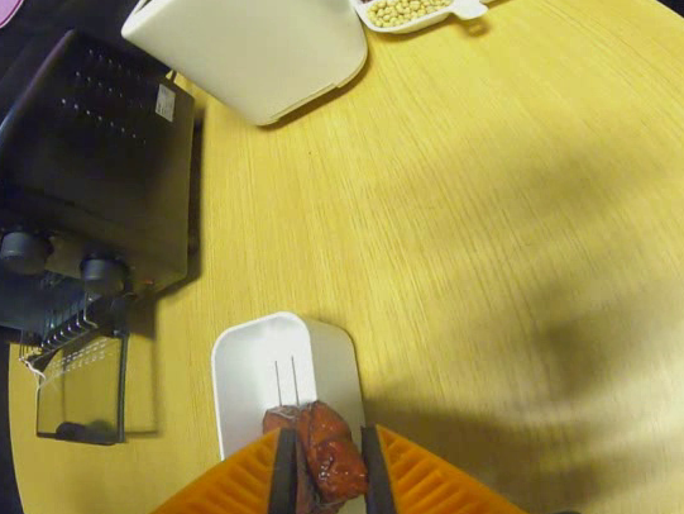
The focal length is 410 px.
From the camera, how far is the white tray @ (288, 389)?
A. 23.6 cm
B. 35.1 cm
A.
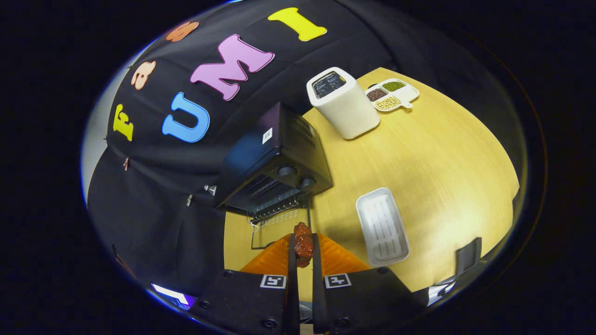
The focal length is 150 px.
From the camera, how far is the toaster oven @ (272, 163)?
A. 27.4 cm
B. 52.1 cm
A.
